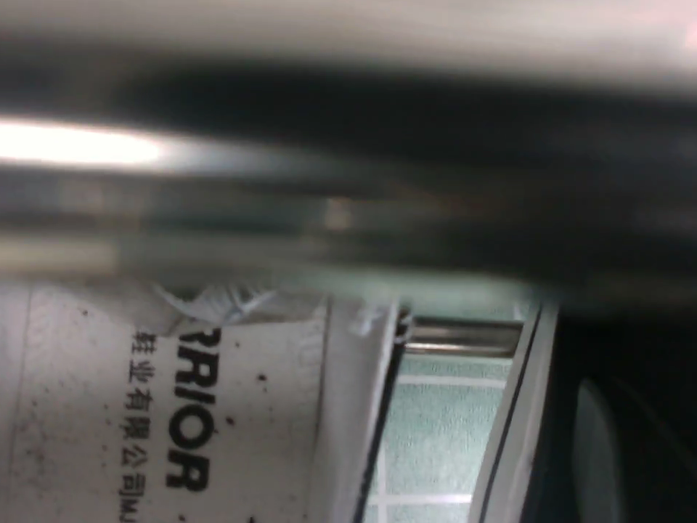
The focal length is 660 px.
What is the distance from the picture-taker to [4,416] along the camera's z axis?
13.8cm

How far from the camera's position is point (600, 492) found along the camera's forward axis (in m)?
0.083

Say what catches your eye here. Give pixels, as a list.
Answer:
- rack bar (457,335)

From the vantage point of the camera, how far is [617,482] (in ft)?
0.272

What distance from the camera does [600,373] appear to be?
0.354 feet

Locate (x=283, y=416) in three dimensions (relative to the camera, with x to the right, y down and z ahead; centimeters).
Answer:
(-1.6, 3.8, 16.0)

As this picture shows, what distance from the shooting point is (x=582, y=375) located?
0.365ft

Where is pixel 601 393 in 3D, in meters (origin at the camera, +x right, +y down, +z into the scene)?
(0.039, 0.020, 0.100)

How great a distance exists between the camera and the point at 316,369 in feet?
0.527

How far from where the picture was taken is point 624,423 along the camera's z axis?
0.304 ft

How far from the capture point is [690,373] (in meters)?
0.099

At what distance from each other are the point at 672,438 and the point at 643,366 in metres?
0.018
